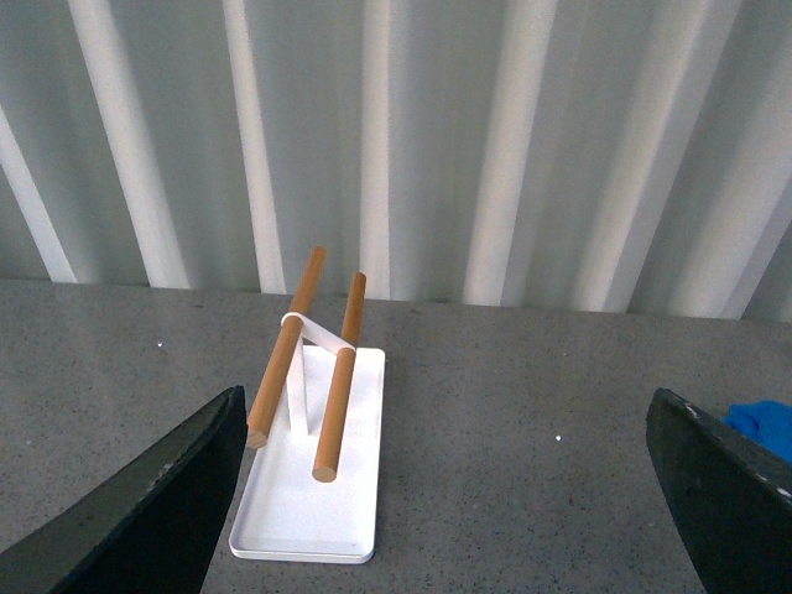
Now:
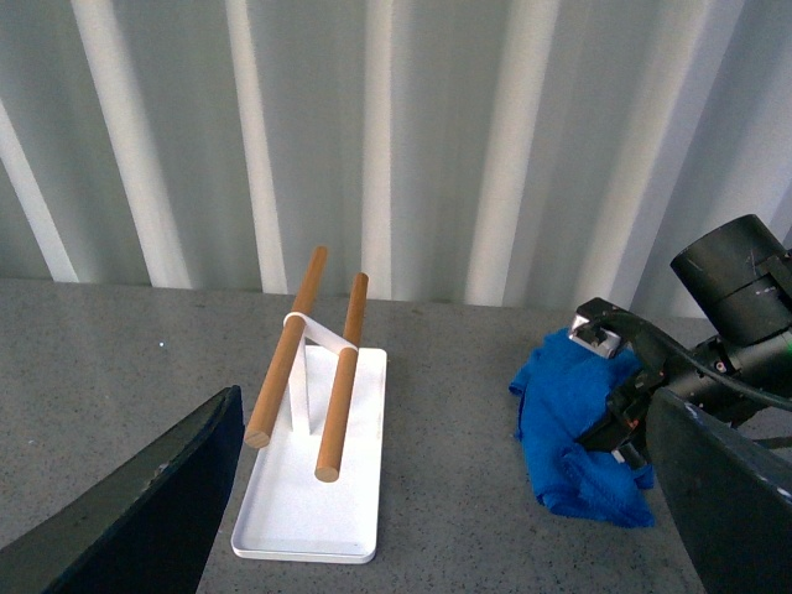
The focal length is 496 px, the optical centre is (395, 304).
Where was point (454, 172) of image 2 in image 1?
[452, 172]
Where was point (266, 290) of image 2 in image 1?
[264, 290]
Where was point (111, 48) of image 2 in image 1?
[109, 49]
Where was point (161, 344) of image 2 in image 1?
[159, 345]
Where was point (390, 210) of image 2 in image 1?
[388, 211]
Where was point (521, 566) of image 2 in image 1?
[519, 565]
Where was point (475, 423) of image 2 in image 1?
[474, 423]
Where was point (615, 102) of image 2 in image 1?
[613, 101]
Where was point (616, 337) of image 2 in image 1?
moved
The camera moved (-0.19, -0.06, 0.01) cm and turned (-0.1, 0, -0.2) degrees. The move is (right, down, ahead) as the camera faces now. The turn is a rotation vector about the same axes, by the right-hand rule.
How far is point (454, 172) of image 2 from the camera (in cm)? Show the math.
In image 1: (452, 172)
Lens distortion: small
Corrected for the turn = (452, 172) rotated by (0.1, 0, 0.2) degrees = (452, 171)
Parallax in x = 452 − 454 = -2 px, too small to triangulate
Estimated depth ≈ 61.4 cm
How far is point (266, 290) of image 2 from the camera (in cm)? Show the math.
In image 1: (264, 290)
Lens distortion: small
Corrected for the turn = (264, 290) rotated by (0.1, 0, 0.2) degrees = (264, 289)
Parallax in x = 264 − 266 = -2 px, too small to triangulate
Estimated depth ≈ 70.4 cm
